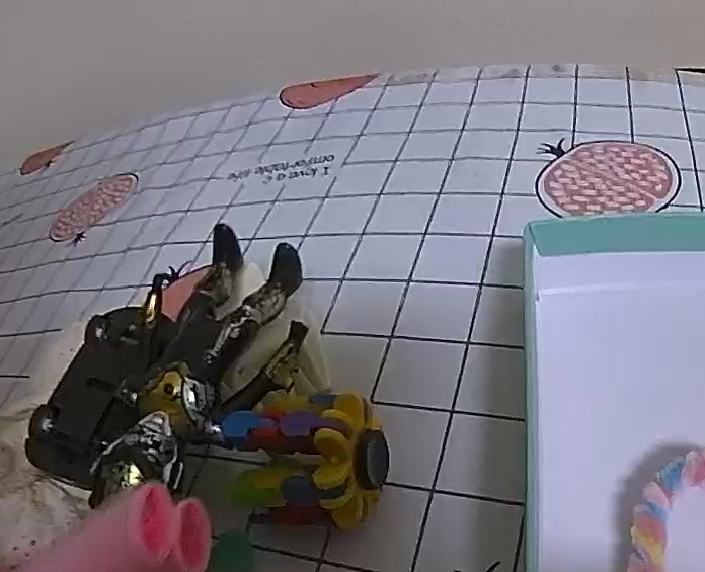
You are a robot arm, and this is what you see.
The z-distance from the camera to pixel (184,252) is 12.5 inches.
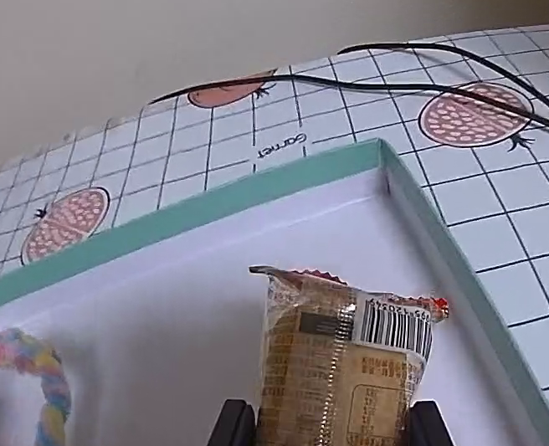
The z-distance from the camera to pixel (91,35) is 16.7 inches.
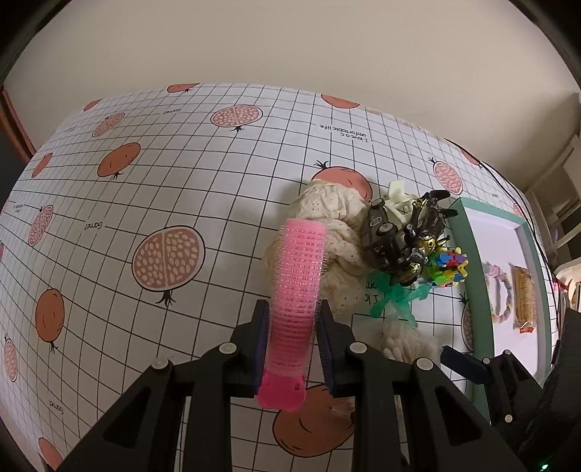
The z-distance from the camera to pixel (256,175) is 8.5 inches.
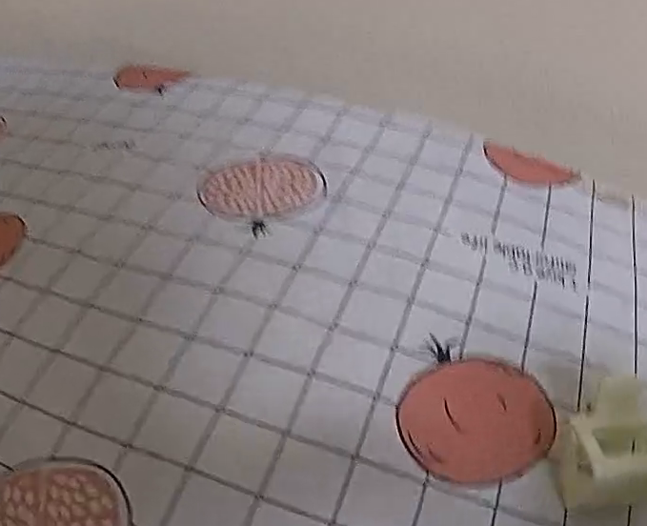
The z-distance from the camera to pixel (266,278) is 11.2 inches.
